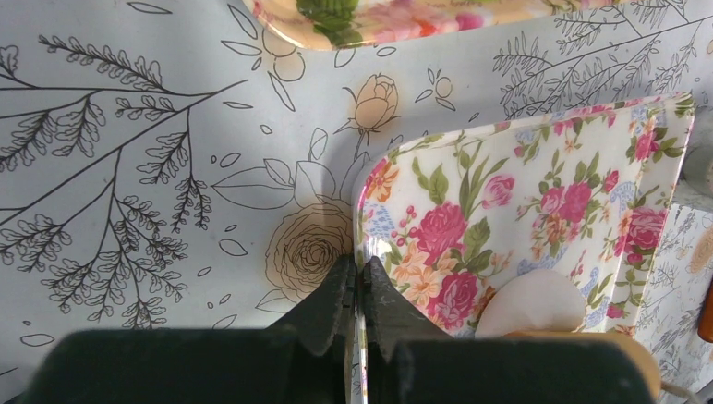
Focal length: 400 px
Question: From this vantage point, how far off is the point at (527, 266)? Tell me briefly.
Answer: 20.2 cm or so.

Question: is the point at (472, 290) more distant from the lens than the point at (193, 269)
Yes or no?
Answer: Yes.

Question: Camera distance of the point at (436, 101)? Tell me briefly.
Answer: Roughly 14.8 cm.

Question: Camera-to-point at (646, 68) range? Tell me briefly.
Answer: Its depth is about 20.7 cm.

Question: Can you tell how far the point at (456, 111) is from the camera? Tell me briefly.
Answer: Roughly 15.4 cm.

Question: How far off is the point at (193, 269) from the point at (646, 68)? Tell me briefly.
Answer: ~23.9 cm

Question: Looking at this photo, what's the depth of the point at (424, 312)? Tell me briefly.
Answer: About 17.5 cm.

